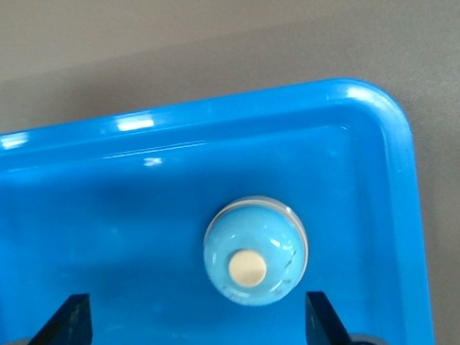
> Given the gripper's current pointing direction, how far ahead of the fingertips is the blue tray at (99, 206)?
9.4cm
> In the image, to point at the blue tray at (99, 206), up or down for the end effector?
Up
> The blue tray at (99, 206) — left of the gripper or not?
Yes
